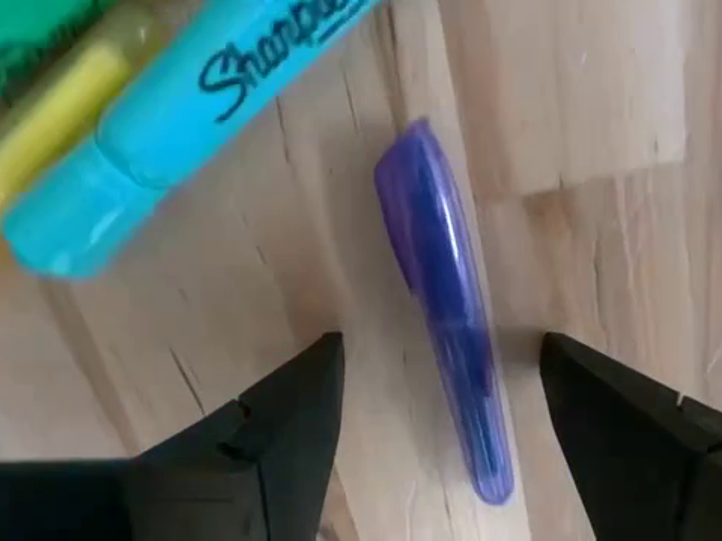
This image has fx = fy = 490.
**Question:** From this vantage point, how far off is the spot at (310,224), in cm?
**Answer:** 10.1 centimeters

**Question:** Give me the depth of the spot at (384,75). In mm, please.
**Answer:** 91 millimeters

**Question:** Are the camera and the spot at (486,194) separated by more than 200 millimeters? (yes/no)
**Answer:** No

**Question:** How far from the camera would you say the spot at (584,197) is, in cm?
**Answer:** 9.7 centimeters

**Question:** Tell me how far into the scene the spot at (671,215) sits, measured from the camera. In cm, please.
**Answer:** 9.8 centimeters

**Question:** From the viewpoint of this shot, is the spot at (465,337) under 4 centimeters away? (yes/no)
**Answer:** No

